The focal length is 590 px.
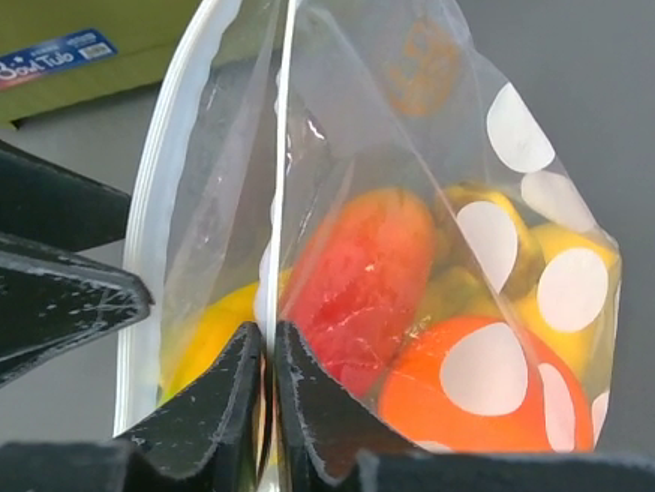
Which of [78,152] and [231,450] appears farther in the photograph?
[78,152]

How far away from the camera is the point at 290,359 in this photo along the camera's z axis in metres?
0.120

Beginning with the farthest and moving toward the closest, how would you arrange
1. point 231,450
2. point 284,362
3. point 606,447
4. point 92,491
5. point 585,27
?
1. point 585,27
2. point 606,447
3. point 284,362
4. point 231,450
5. point 92,491

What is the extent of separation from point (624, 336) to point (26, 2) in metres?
0.357

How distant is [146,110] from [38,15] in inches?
4.51

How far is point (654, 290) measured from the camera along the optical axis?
306 mm

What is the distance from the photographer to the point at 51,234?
0.189m

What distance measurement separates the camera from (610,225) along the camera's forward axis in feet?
1.053

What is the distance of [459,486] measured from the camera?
0.109 ft

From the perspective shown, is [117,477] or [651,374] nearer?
[117,477]

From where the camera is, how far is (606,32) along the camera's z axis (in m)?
0.356

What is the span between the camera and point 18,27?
1.062ft

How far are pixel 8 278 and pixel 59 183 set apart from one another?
0.053 meters

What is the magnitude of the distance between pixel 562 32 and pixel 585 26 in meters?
0.012

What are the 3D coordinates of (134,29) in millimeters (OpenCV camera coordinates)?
(-114, -128, 339)

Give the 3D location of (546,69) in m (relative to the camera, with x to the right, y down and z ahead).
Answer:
(0.129, -0.104, 0.358)

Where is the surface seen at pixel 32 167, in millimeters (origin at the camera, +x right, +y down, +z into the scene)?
(-92, -25, 176)

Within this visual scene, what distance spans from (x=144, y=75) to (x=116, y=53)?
3.1 cm

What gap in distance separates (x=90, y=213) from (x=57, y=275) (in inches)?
2.08

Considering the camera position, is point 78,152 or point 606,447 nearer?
point 606,447

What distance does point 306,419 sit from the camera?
89 mm

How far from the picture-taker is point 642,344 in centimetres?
30.0

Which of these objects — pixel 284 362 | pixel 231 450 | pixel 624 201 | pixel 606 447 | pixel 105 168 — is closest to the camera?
pixel 231 450
